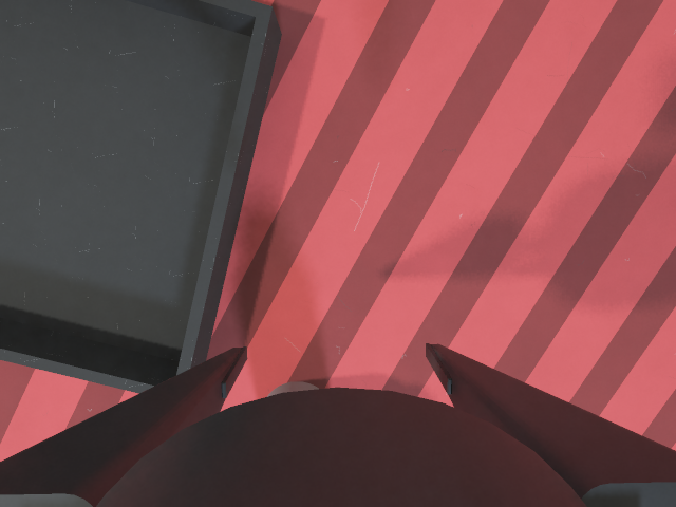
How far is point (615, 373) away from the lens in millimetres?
274

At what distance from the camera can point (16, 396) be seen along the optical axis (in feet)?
0.90

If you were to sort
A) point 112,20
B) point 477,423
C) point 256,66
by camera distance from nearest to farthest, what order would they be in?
point 477,423, point 256,66, point 112,20

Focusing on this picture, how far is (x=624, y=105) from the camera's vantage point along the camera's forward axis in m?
0.25

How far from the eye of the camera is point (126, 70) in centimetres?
23.8

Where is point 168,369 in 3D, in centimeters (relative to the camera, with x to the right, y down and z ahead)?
(-10.6, 7.3, 25.5)

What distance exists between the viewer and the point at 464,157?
25.1 centimetres

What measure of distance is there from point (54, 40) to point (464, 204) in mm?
262

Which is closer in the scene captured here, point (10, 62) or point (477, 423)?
point (477, 423)

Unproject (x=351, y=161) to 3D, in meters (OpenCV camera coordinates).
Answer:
(0.008, -0.057, 0.251)

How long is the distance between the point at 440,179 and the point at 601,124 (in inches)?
4.04

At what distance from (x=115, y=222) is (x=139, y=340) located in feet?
0.26

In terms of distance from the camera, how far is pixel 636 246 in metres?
0.26

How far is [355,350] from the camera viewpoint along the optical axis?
0.886ft

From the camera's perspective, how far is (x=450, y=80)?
0.801 ft

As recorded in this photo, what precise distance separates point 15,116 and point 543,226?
330 mm

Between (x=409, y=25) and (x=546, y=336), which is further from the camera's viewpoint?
(x=546, y=336)
